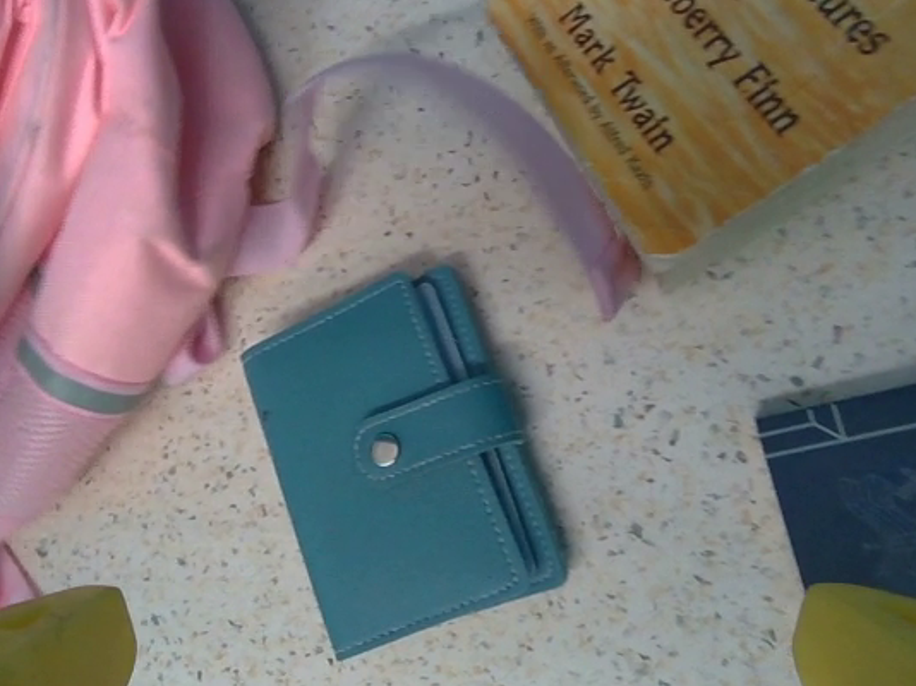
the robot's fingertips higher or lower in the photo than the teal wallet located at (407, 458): lower
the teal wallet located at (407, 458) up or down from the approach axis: down
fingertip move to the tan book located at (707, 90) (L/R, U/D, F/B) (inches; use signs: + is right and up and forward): [2.4, 2.4, 4.5]
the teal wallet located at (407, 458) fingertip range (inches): 4.3
